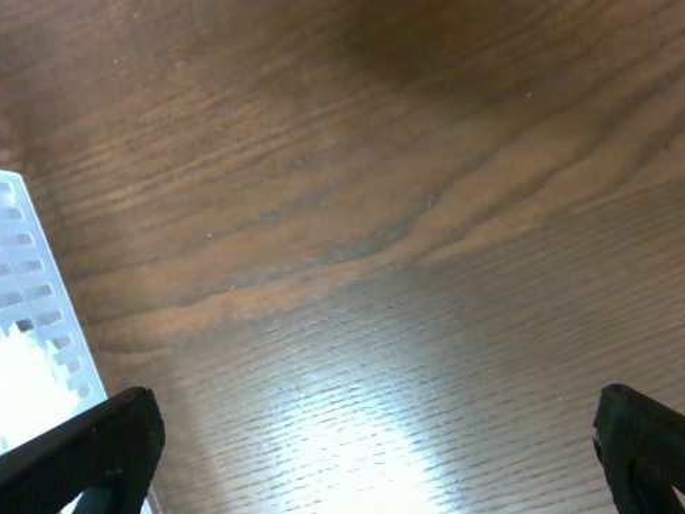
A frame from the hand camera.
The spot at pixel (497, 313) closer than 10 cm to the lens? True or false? False.
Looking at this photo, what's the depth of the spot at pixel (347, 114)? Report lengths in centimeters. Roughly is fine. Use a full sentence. The spot at pixel (347, 114) lies at roughly 23 cm from the camera.
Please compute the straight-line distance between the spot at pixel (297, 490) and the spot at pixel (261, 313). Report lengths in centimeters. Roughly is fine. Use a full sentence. The actual distance between the spot at pixel (297, 490) and the spot at pixel (261, 313) is close to 10 cm.
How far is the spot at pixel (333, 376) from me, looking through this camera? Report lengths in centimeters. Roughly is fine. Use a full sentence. The z-distance from the camera to the spot at pixel (333, 376) is 24 cm.
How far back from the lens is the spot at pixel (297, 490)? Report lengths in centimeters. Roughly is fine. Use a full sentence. The photo places the spot at pixel (297, 490) at a depth of 25 cm.
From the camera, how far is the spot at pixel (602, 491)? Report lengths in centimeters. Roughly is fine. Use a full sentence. Along the camera's viewing axis, the spot at pixel (602, 491) is 23 cm out.
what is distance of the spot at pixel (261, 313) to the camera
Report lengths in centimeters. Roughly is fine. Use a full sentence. In camera coordinates, the spot at pixel (261, 313) has a depth of 24 cm.
